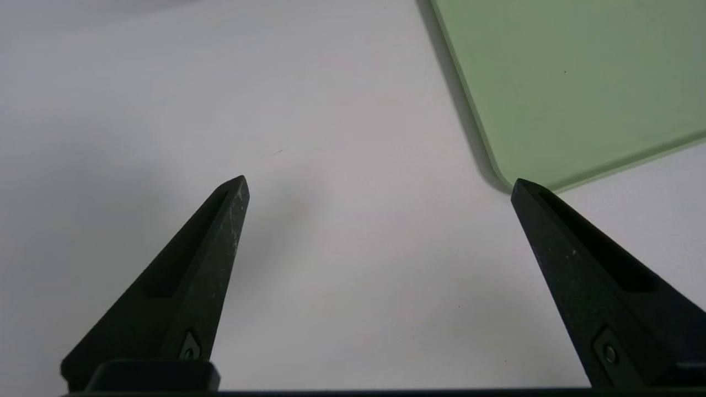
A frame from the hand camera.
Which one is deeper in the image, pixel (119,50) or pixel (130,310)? pixel (119,50)
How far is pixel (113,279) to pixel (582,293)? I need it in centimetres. 27.0 cm
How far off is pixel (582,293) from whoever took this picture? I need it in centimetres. 8.6 cm
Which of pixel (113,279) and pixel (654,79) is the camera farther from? pixel (654,79)
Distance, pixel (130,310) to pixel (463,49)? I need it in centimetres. 27.9 cm
